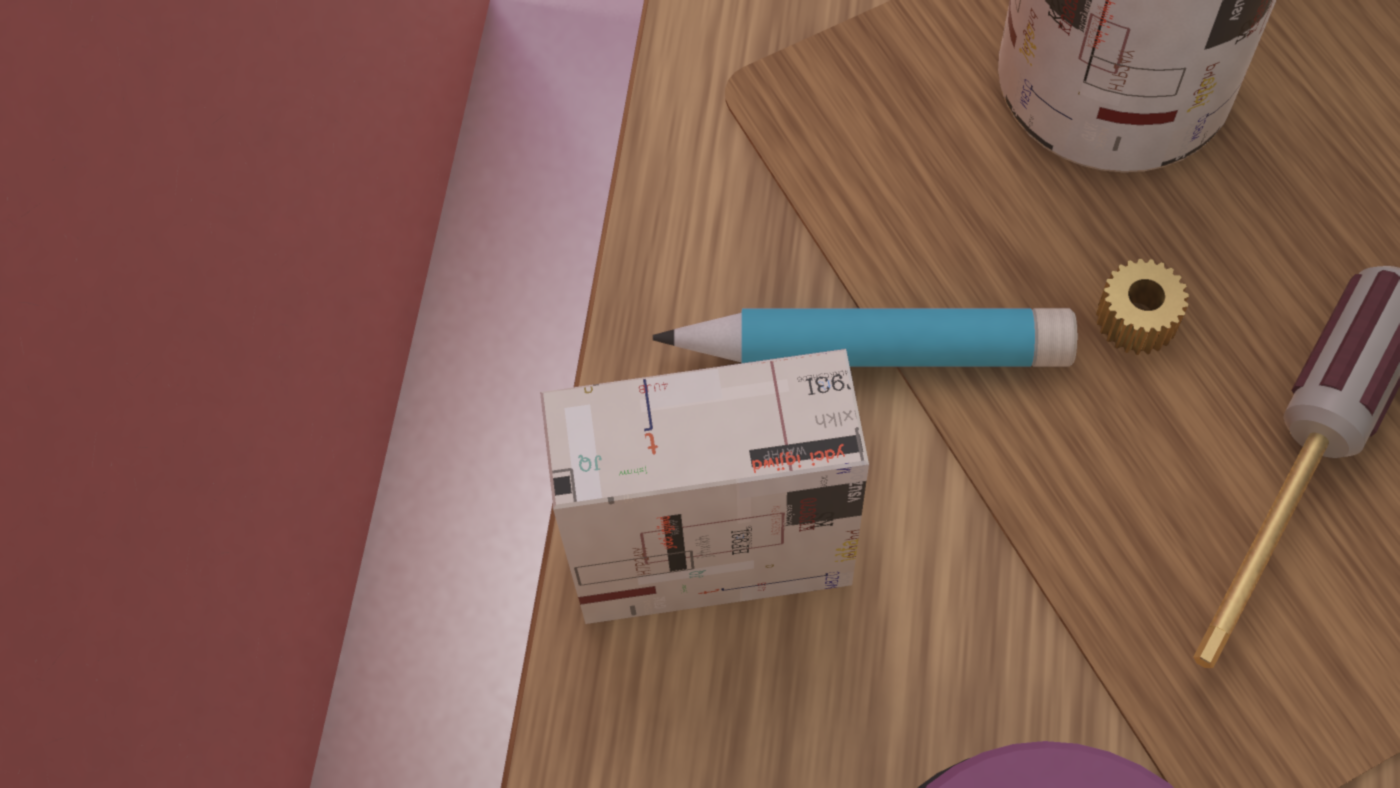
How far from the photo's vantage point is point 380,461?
118.7 centimetres

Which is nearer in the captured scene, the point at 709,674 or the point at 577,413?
the point at 577,413

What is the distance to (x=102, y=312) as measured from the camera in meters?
0.726

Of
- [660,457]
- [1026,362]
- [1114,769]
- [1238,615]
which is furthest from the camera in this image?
[1026,362]

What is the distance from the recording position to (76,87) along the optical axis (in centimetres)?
68.1

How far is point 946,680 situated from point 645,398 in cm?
12.4

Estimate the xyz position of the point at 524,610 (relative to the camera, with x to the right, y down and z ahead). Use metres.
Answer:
(-0.114, 0.141, 1.149)

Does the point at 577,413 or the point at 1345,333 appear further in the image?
the point at 1345,333

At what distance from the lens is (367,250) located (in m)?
1.103

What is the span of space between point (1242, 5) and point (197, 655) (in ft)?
2.014

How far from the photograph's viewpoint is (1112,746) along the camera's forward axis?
470 millimetres

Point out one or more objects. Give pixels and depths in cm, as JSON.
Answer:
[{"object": "gear", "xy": [1146, 292], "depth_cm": 51.9}, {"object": "screwdriver", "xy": [1326, 418], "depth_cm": 48.4}]

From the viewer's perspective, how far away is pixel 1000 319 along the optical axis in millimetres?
506

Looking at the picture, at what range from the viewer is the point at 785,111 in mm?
559

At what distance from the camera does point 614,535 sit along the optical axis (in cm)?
43.3

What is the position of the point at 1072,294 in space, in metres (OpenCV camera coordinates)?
(0.112, -0.030, 0.528)

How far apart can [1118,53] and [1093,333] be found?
83 millimetres

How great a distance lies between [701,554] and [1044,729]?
106 mm
